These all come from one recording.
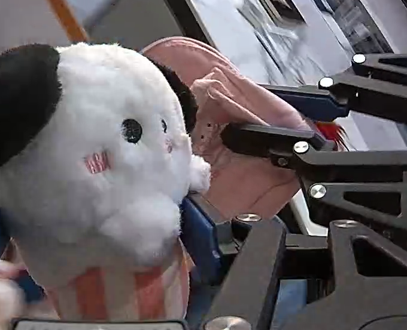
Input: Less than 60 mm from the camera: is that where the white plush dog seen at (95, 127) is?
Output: no
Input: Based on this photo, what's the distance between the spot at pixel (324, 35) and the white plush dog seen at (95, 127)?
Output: 2135 mm
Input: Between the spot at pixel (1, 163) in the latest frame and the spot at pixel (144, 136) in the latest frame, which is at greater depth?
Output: the spot at pixel (144, 136) in the latest frame
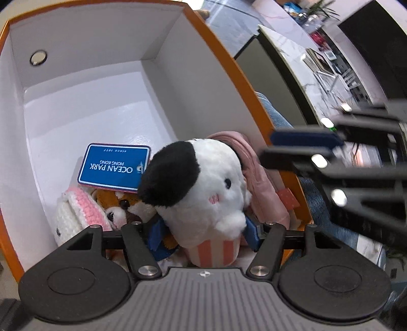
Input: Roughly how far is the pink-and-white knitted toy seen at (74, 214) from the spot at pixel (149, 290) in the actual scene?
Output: 97 mm
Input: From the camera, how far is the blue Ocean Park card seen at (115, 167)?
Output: 132 mm
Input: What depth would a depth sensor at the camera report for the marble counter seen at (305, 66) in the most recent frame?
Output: 606 mm
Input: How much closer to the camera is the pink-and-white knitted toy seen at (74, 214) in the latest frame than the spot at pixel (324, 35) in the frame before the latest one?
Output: 1950 mm
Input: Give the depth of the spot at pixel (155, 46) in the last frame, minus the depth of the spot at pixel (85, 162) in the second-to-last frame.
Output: 108 mm
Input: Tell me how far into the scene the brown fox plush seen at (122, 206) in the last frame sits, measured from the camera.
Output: 130 mm
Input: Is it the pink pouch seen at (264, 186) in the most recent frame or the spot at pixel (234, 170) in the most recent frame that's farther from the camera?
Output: the pink pouch seen at (264, 186) in the most recent frame
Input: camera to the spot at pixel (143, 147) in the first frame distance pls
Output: 116 mm
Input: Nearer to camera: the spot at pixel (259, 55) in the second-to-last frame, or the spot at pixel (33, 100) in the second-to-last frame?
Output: the spot at pixel (33, 100) in the second-to-last frame
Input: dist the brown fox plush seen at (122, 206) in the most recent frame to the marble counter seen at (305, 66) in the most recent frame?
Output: 802 mm
